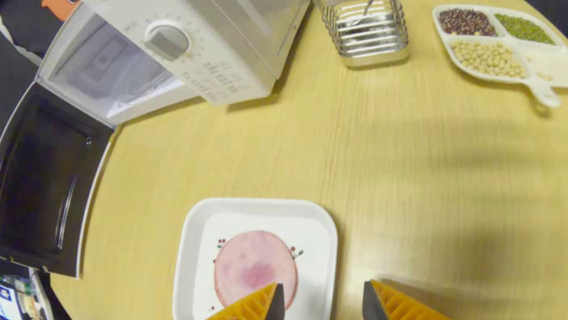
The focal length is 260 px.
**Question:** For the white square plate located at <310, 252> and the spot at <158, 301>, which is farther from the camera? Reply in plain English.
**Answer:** Between the white square plate located at <310, 252> and the spot at <158, 301>, the more distant from the lens is the spot at <158, 301>.

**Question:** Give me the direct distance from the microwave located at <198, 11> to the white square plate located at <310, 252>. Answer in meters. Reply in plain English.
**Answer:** Taking depth into account, the microwave located at <198, 11> and the white square plate located at <310, 252> are 0.235 m apart.

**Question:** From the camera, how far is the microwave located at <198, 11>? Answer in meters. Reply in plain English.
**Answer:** The camera depth at the microwave located at <198, 11> is 0.167 m.

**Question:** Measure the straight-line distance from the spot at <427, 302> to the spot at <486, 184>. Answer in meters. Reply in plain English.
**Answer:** A string stretched from the spot at <427, 302> to the spot at <486, 184> would measure 0.109 m.

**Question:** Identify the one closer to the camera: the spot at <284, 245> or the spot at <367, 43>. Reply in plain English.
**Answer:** Looking at the spot at <284, 245> and the spot at <367, 43>, what sits nearer the lens is the spot at <284, 245>.

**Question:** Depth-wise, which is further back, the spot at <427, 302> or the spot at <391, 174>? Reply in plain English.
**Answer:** For the spot at <427, 302> versus the spot at <391, 174>, the deeper object is the spot at <391, 174>.

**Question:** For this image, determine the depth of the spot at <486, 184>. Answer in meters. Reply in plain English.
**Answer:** The depth of the spot at <486, 184> is 0.150 m.

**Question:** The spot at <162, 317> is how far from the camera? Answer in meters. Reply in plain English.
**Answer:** The camera sees the spot at <162, 317> at a depth of 0.220 m.

